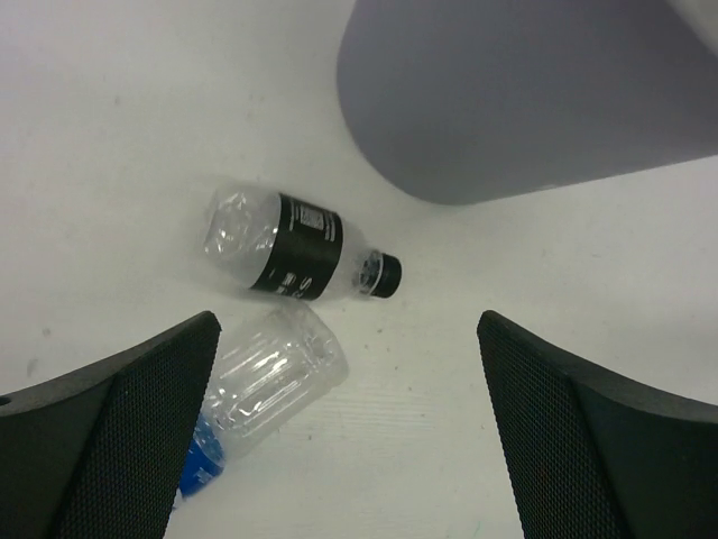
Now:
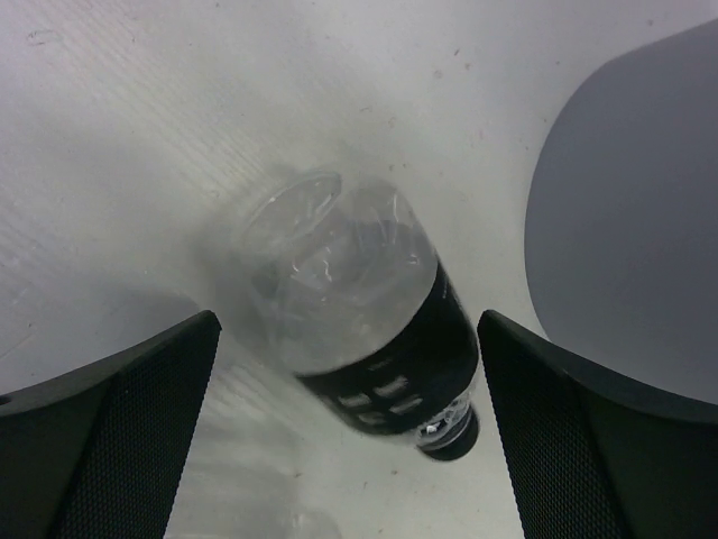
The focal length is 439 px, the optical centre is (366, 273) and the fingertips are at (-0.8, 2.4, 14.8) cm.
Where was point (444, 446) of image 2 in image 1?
[376, 286]
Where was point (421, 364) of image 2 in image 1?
[296, 261]
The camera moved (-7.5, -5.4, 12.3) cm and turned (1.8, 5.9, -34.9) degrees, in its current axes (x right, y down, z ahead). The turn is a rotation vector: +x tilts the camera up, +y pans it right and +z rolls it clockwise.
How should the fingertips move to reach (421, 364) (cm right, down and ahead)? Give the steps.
Same point in image 1: (296, 261)
Lens distortion: small
Corrected for the turn = (296, 261) rotated by (-1.8, -5.9, 34.9) degrees = (268, 222)
Shift in x = 268 - 421 = -153 px
Pixels from centre = 268 - 366 = -98 px
Depth = (focal length * move right - pixels from centre * move ahead) / shift = (439 * (-7.5) - (-98) * 12.3) / (-153) = (-3292.5 - (-1205.4)) / (-153) = -2087.1 / (-153) = 13.6 cm
Right of the camera = (x - centre x) * depth / focal length = (421 - 366) * 13.6 / 439 = 1.7 cm
Down from the camera = (y - centre y) * depth / focal length = (364 - 273) * 13.6 / 439 = 2.8 cm
Offset = (right, down, depth) - fingertips = (1.7, 2.8, 13.6) - (-0.8, 2.4, 14.8) = (2.5, 0.4, -1.2) cm
Would the fingertips close on that exact spot? maybe
